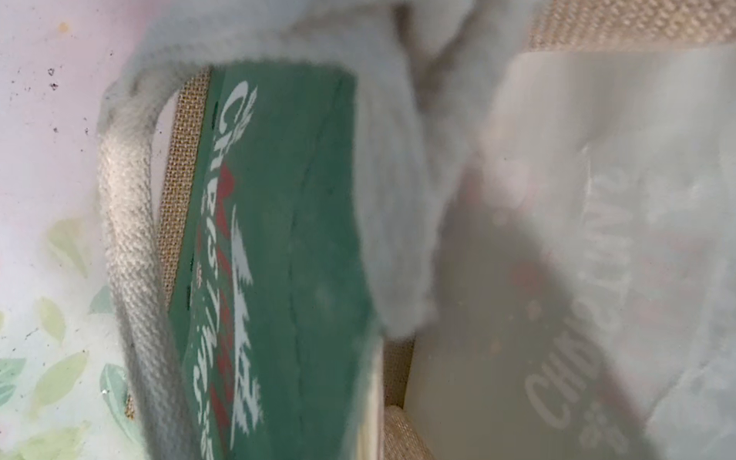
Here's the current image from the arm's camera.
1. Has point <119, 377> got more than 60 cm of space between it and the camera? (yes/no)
No
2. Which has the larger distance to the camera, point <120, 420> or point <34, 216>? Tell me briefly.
Point <120, 420> is the more distant one.
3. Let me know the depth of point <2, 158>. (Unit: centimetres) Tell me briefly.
Around 22.9 cm.
